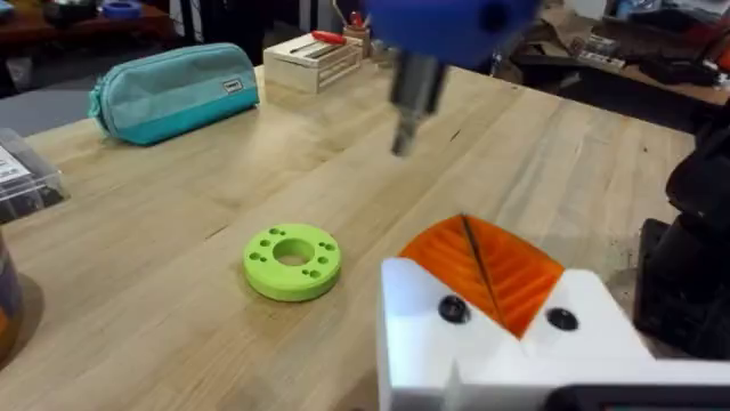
Width-wise, the teal pouch at [171, 93] comes in at 101 mm.
From one end to the other, the teal pouch at [171, 93] is roughly 221 mm.
Out of the teal pouch at [171, 93] and the wooden box at [314, 59], the one further from the camera is the wooden box.
The estimated distance from the wooden box at [314, 59] to the teal pouch at [171, 93] is 243 mm.
